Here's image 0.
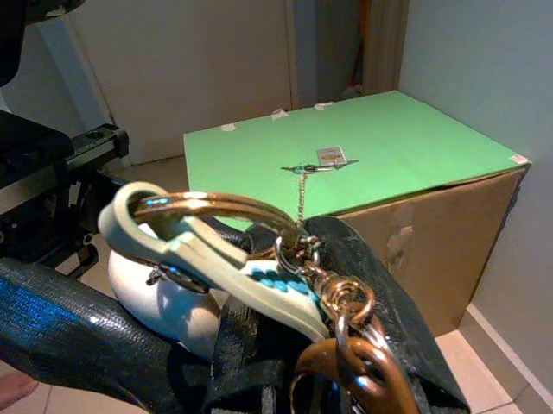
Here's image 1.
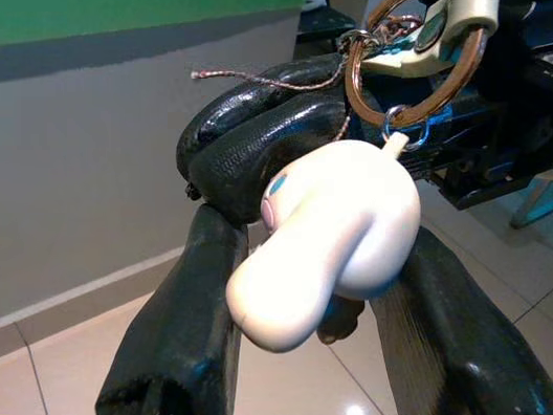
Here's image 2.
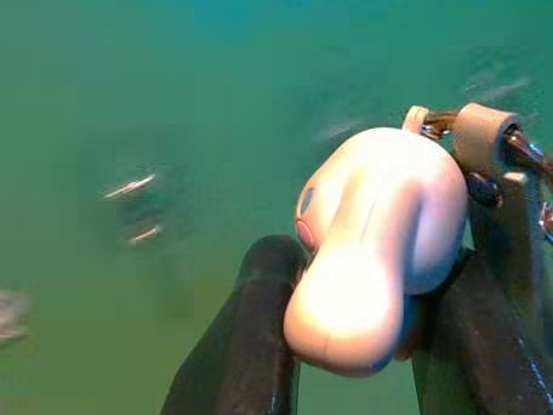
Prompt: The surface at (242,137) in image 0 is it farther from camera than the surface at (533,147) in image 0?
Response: yes

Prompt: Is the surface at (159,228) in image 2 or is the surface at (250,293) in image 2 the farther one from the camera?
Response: the surface at (159,228) in image 2

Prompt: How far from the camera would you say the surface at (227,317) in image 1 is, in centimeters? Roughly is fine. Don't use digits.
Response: seven centimetres

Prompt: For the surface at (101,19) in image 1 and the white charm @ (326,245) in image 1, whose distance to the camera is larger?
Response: the surface at (101,19) in image 1

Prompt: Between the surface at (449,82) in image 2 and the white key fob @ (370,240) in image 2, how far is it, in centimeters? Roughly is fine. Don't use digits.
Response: twenty-four centimetres

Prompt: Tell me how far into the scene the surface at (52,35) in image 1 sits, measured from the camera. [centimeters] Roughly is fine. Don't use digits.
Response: fifty-three centimetres

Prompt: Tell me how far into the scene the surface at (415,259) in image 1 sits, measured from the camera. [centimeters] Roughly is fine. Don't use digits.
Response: seven centimetres

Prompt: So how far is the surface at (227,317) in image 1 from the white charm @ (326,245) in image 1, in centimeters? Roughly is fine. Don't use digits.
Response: two centimetres

